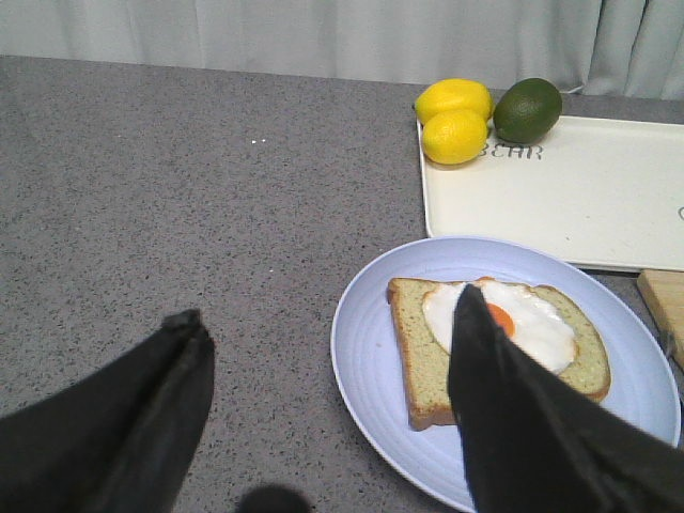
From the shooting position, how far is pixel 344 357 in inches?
13.81

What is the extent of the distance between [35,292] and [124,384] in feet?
1.283

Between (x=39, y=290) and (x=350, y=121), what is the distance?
0.380 meters

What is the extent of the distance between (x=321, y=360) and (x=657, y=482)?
324mm

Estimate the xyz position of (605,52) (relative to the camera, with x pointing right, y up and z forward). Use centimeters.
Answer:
(34.1, 23.3, 68.6)

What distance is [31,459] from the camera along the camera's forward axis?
6.1cm

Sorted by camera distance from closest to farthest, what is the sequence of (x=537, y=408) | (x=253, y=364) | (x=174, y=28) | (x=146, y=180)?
(x=537, y=408)
(x=253, y=364)
(x=146, y=180)
(x=174, y=28)

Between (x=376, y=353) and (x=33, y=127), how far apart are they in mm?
480

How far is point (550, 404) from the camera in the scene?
7.8 centimetres

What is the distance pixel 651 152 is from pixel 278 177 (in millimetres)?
428

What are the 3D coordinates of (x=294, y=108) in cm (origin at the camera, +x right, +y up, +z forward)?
(-6.1, 15.6, 65.8)

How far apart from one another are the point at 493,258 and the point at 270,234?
19.5 cm

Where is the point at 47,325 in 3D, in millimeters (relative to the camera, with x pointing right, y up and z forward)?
(-216, -68, 387)

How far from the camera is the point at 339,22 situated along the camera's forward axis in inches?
26.68

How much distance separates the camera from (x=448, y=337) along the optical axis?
35.7 cm

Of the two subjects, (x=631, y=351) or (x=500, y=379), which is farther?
(x=631, y=351)

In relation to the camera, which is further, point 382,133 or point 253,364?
point 382,133

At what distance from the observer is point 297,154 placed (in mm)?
579

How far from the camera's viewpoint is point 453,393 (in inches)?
4.51

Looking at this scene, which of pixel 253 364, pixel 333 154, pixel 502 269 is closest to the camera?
pixel 253 364

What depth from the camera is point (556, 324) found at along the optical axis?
0.367m

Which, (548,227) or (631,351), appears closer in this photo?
(631,351)

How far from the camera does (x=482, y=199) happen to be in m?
0.527
